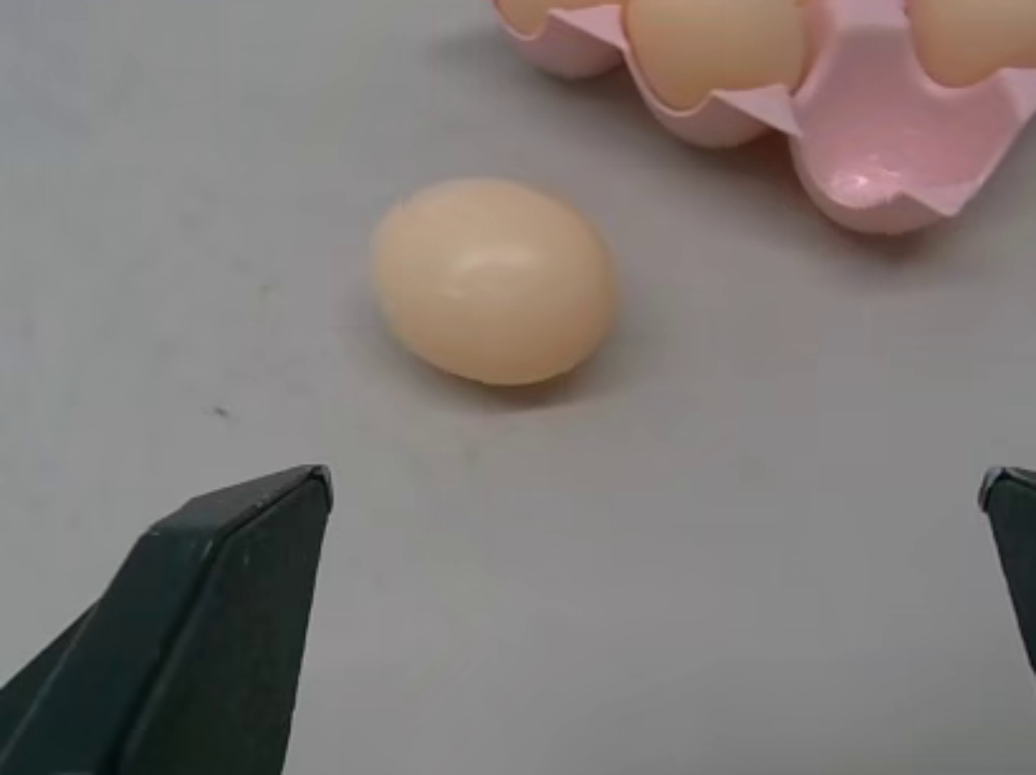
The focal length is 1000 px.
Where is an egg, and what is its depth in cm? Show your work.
Location: (493, 276)
Opposite edges: (375, 282), (615, 282)
Size in the image = 615 − 375 = 240 px
True size ≈ 4.5 cm
Distance from the camera = focal length × true size ÷ size in the image = 1000 × 4.5 ÷ 240 = 18.8 cm
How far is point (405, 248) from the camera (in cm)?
18.6
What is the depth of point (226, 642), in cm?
7.2
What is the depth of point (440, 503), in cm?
18.3
